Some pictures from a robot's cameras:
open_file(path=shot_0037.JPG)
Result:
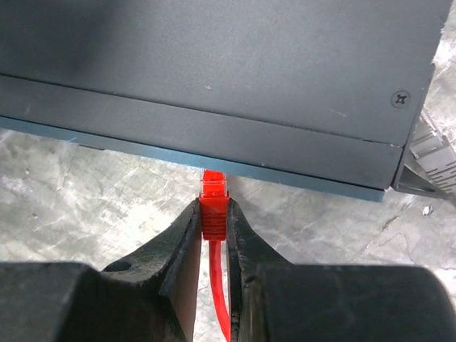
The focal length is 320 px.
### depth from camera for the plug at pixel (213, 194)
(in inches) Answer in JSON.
{"estimate_in": 5.5}

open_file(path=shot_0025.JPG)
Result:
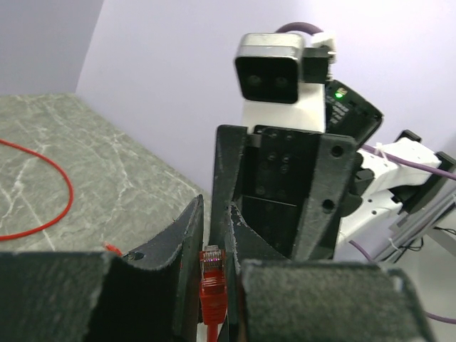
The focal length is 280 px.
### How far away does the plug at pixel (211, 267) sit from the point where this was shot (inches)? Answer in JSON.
{"estimate_in": 4.7}

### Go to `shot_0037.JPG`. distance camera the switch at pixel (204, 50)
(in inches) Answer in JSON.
{"estimate_in": 4.1}

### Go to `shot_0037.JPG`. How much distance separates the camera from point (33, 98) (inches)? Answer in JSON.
{"estimate_in": 4.6}

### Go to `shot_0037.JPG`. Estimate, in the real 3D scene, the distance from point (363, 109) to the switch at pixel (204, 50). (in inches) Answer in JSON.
{"estimate_in": 2.2}

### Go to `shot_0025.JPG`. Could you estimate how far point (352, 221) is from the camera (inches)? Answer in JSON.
{"estimate_in": 18.2}

